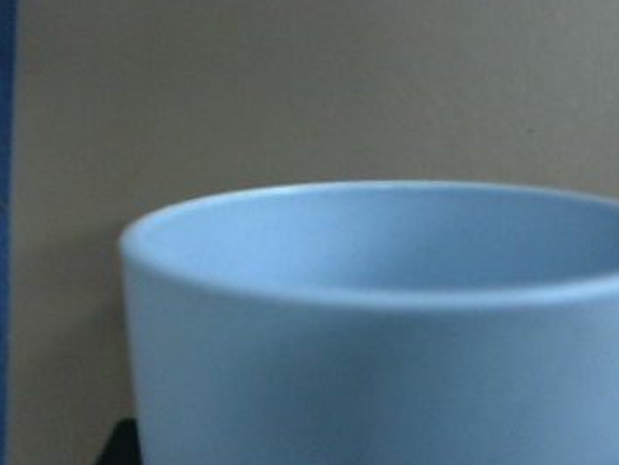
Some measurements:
**Question:** How big a vertical shift, in the gripper's own frame, aims the gripper at the cup at (409, 389), in cm?
**Answer:** 3.6 centimeters up

**Question:** Could you estimate how far the cup at (409, 389) is from the camera, in cm?
**Answer:** about 9.6 centimeters

